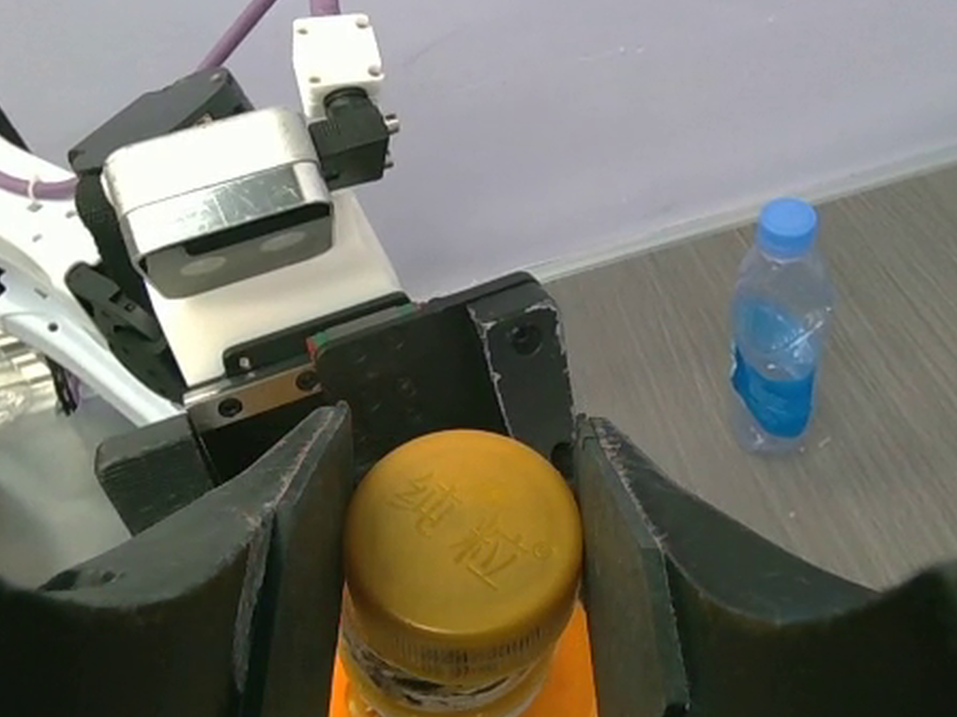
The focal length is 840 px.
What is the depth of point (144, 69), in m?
0.650
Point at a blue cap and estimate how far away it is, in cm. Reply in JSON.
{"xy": [786, 232], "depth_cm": 47.5}
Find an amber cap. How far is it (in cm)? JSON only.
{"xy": [463, 521], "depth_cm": 12.7}
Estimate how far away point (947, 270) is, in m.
0.705
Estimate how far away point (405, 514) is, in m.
0.128
